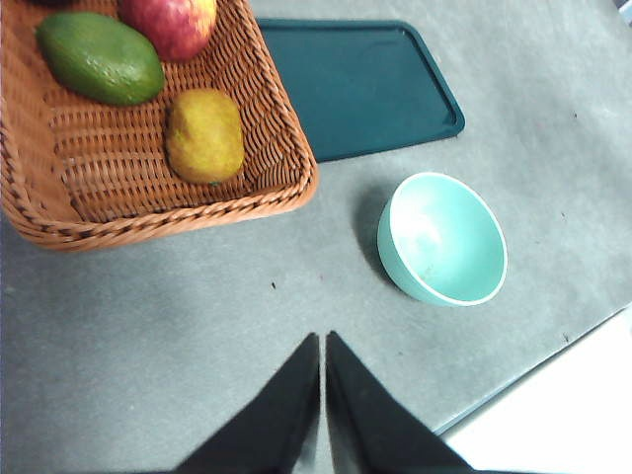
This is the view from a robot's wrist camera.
**Question:** Please estimate the fingertips' distance from the flat dark tray located at 355,83. Answer in centimetres. Digits only.
**Answer:** 40.5

**Question:** How far ahead of the fingertips is the orange-brown fruit located at 204,134, measured along the gripper's pointing direction, in centimetres? Digits only.
**Answer:** 21.3

**Question:** how far do the fingers have to go forward to get to the red-yellow apple located at 170,22
Answer in centimetres. Digits only.
**Answer:** 25.8

**Question:** How far to the left or right of where the gripper is pointing is the green fruit located at 102,58, in centimetres?
**Answer:** left: 14.8

